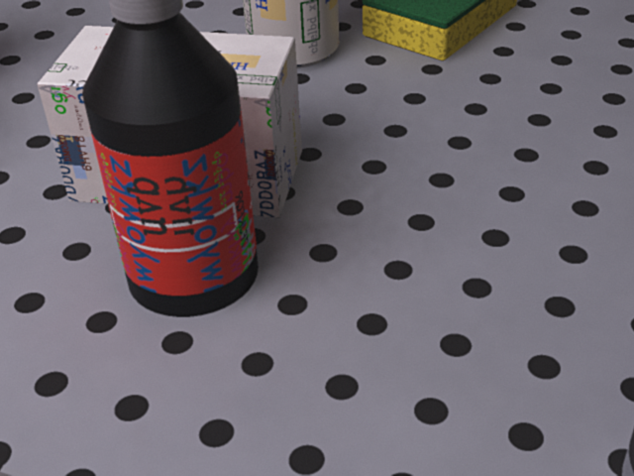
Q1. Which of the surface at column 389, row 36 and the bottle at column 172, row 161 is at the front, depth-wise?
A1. bottle at column 172, row 161

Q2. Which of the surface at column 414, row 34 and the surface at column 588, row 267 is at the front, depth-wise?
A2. surface at column 588, row 267

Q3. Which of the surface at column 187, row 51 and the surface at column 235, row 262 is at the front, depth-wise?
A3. surface at column 187, row 51

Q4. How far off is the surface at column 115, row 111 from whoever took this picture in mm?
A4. 376

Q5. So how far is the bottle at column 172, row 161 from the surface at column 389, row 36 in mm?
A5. 314

